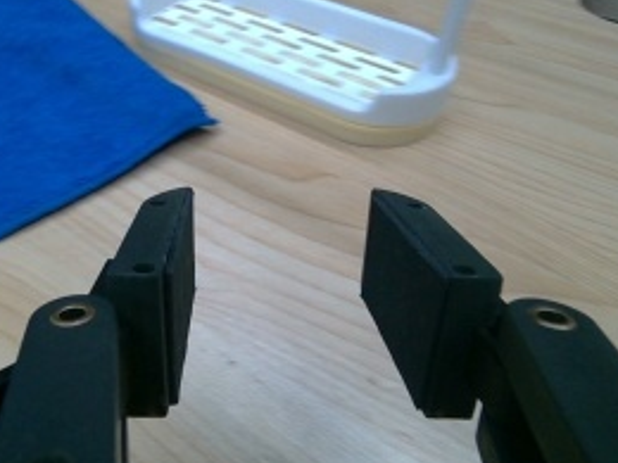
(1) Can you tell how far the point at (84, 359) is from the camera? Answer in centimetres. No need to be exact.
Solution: 6cm
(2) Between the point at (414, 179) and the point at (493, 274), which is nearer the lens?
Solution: the point at (493, 274)
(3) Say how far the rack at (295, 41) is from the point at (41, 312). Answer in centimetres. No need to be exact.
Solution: 22cm
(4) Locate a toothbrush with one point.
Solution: toothbrush not visible
